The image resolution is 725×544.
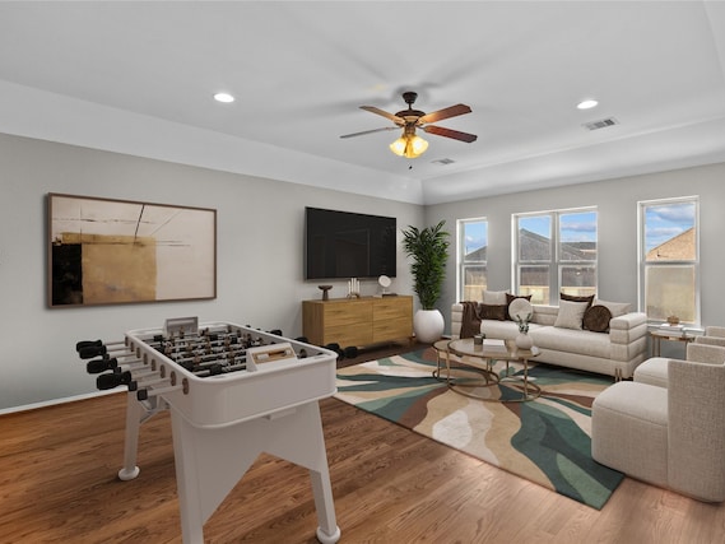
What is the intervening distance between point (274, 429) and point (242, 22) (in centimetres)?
242

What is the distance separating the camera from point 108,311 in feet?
13.2

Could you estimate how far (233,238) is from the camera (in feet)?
16.0

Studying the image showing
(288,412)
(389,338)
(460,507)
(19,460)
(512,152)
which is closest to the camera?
(288,412)

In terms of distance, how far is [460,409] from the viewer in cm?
343

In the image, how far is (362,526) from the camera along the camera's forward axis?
196 centimetres

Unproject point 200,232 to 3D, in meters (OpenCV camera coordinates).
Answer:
(-1.89, -0.46, 4.57)

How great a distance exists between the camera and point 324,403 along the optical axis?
12.2 feet

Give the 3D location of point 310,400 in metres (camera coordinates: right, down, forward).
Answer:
(-0.22, 0.55, 1.66)

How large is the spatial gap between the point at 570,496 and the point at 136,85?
4.40m

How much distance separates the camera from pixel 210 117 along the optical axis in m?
4.07

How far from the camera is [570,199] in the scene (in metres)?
5.47

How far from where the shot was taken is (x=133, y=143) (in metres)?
4.07

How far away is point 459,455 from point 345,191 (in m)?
4.34

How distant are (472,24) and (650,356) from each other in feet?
14.3

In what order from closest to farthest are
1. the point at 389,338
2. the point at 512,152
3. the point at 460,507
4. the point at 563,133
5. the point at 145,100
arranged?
the point at 460,507 < the point at 145,100 < the point at 563,133 < the point at 512,152 < the point at 389,338

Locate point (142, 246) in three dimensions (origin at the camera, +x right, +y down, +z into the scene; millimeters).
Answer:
(-2336, -270, 4174)

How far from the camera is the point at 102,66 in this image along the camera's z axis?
306cm

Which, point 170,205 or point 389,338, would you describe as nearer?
point 170,205

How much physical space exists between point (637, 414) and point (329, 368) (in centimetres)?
195

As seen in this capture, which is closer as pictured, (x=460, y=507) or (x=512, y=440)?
(x=460, y=507)

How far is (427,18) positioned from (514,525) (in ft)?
9.54

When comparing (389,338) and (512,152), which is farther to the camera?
(389,338)
